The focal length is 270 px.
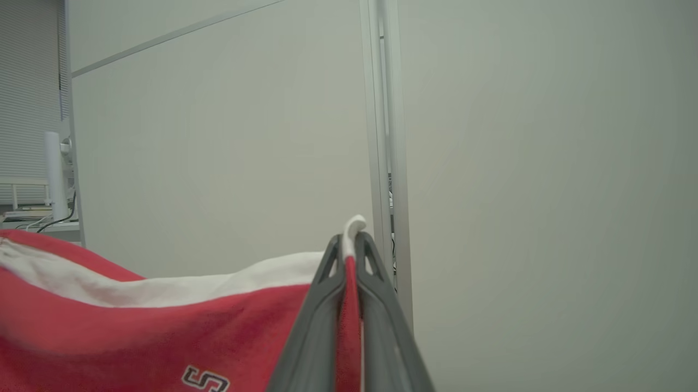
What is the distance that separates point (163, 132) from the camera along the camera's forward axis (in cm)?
76.3

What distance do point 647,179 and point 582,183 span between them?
88 millimetres

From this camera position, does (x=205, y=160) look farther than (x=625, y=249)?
Yes

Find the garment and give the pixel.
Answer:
(163, 321)

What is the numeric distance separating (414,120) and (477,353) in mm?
473

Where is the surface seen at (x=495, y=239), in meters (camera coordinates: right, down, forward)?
(0.274, 0.040, 0.499)

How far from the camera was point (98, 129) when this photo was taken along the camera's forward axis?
31.69 inches

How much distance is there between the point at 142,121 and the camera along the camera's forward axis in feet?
2.580

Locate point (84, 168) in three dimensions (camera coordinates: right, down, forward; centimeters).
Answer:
(-79.8, -15.0, 79.4)

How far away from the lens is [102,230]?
33.68 inches

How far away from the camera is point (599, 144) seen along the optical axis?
42.4 centimetres

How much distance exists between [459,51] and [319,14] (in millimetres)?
312

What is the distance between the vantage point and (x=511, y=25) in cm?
45.5

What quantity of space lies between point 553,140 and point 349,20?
18.08 inches

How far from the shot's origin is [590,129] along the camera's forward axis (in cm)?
42.6

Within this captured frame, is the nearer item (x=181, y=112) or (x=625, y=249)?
(x=625, y=249)

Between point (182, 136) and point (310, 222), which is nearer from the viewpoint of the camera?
point (310, 222)

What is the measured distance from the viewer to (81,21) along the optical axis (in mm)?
727
